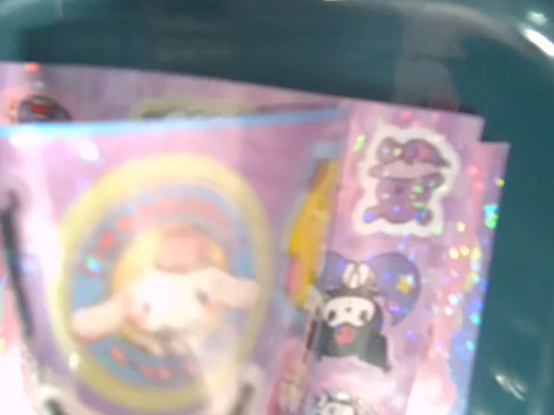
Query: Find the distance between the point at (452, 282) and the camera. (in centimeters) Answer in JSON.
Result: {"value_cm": 9.6}
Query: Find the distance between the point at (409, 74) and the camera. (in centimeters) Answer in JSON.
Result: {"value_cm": 9.2}
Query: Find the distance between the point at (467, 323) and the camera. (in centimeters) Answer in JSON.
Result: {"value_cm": 9.9}
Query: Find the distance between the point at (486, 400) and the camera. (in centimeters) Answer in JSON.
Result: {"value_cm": 10.5}
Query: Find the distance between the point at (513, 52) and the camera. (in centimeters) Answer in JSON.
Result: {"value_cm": 9.2}
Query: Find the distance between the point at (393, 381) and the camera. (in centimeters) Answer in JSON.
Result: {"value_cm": 9.8}
